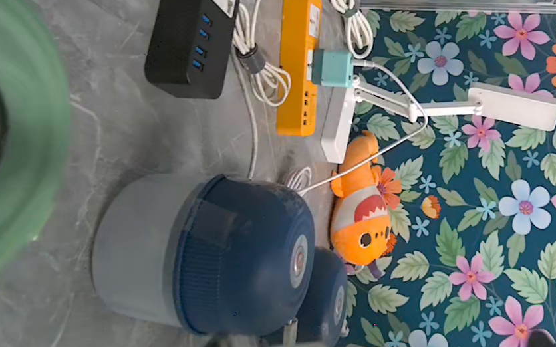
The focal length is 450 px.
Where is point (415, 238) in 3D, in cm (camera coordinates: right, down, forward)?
(25.4, 11.4, 81.3)

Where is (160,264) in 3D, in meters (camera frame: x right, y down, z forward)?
(-0.060, 0.044, 0.279)

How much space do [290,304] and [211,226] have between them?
6.5 cm

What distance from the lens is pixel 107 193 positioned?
1.017 feet

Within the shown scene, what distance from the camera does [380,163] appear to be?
2.805 feet

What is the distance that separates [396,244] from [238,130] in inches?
19.01

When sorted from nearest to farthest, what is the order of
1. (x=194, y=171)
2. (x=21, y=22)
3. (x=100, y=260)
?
1. (x=21, y=22)
2. (x=100, y=260)
3. (x=194, y=171)

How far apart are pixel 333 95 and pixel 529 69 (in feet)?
1.316

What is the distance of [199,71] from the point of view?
322 millimetres

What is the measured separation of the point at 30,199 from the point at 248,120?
35.3 centimetres

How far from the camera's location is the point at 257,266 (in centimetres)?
26.1

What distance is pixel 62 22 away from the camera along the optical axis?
0.854ft

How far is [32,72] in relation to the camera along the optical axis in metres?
0.115

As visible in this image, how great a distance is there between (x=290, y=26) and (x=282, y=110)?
91 mm

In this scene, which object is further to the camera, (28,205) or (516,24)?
(516,24)

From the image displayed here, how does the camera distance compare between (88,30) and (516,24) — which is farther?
(516,24)

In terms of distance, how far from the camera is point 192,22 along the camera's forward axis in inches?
12.25

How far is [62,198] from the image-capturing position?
0.919ft

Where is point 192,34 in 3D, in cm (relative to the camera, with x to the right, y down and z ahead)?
(-5.4, -8.7, 31.0)

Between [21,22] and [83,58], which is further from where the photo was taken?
[83,58]

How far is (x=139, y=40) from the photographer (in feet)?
1.026

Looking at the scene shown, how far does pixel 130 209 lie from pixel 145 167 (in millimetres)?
46

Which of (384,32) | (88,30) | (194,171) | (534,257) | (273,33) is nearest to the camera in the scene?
(88,30)
